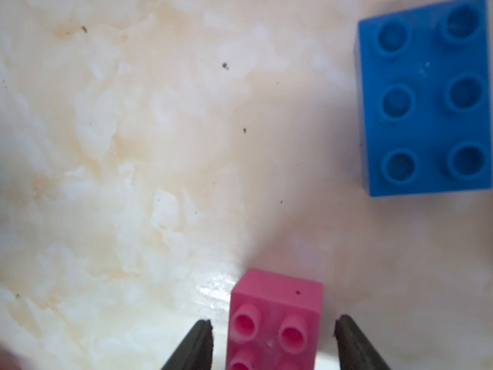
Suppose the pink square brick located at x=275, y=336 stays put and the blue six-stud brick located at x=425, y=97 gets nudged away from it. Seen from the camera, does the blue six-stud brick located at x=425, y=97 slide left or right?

right

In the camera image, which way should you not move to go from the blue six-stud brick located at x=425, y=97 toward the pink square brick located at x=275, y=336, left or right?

right

